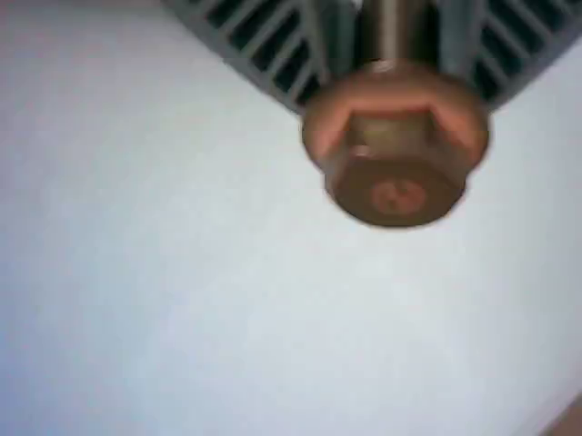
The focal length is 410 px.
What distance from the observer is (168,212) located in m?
0.191

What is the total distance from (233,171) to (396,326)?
0.371ft

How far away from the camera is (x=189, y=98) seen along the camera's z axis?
0.170 m

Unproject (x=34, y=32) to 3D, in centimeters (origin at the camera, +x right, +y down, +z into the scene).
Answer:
(-9.8, -7.2, 16.4)

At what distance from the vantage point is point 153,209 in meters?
0.191

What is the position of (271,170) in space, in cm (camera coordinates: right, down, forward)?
(-0.4, -1.9, 18.1)

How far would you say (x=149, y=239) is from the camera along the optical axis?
0.197m

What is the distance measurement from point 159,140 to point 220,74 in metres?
0.039

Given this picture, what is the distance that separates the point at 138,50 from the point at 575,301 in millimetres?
227

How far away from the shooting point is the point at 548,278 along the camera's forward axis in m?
0.194

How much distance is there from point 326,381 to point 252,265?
0.263 feet

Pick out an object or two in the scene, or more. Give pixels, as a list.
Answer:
- brown bolt [396, 150]

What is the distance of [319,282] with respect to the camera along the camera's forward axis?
20.1 centimetres

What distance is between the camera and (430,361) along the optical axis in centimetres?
21.6

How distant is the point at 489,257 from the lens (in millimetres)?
191
